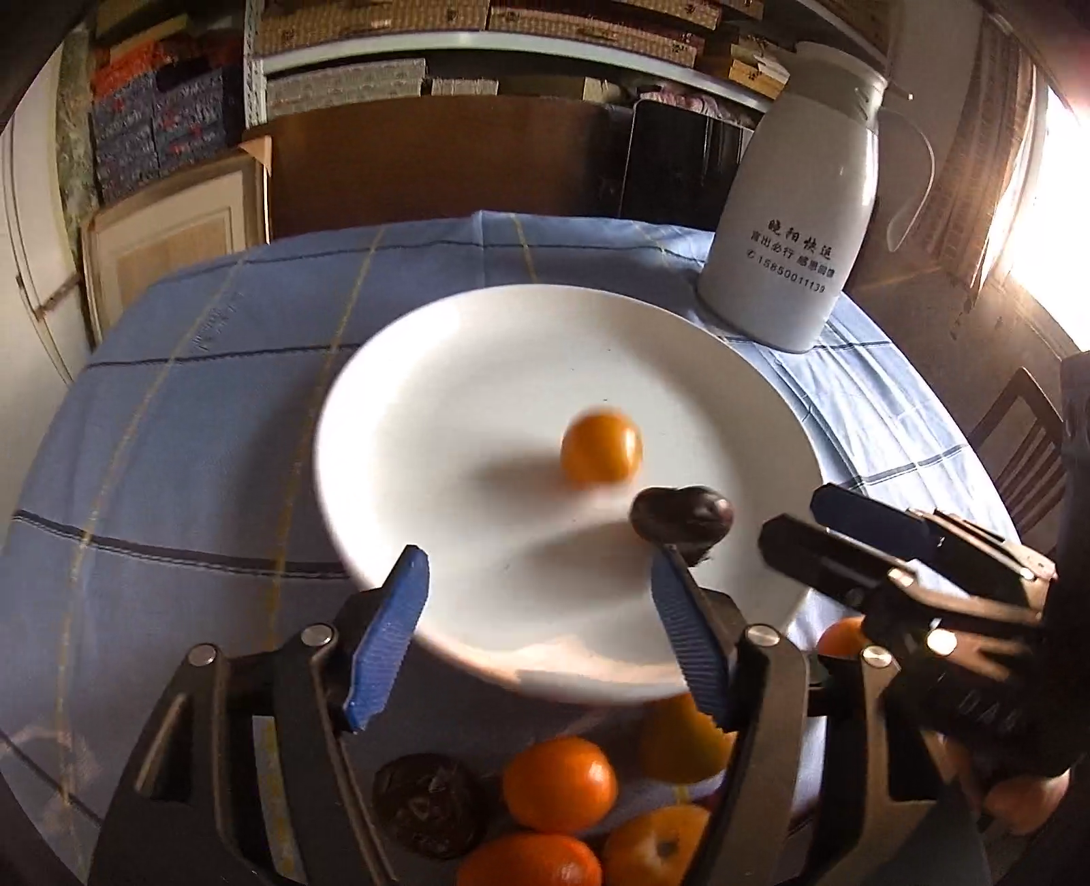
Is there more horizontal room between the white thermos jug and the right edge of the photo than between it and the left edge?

no

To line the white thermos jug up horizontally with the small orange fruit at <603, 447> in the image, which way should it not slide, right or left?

right

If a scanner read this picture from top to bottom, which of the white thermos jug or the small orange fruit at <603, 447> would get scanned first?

the white thermos jug

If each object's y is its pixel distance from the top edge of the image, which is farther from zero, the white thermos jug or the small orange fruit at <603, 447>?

the small orange fruit

